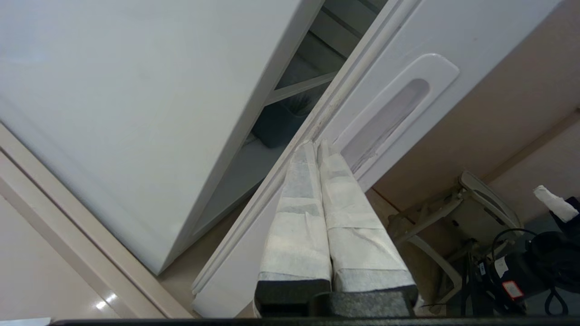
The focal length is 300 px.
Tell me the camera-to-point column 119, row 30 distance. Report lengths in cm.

It's about 19 centimetres away.

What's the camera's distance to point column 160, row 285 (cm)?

It's roughly 30 centimetres from the lens.

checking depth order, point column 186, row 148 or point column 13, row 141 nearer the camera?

Should be point column 186, row 148.

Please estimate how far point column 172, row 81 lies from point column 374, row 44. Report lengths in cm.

13 centimetres

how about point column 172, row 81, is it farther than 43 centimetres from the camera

No.

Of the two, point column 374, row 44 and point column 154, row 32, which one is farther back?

Point column 154, row 32, by depth.

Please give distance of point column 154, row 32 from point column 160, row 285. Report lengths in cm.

Close to 24 centimetres.

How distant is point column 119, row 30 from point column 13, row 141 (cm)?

Around 23 centimetres.

